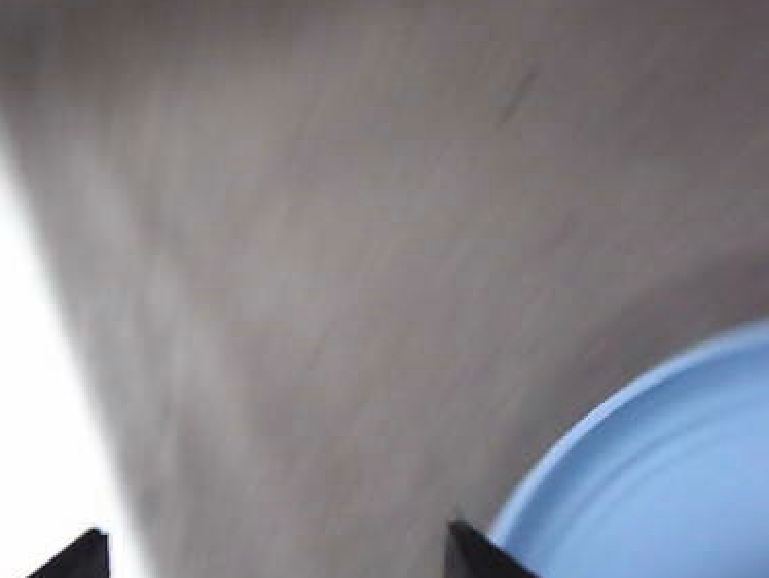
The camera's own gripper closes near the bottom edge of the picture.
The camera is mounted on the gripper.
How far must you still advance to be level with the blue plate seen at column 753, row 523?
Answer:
8.9 cm
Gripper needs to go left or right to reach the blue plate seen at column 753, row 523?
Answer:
right
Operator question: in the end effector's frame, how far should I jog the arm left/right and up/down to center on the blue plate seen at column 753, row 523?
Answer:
11.5 cm to the right; 5.2 cm down
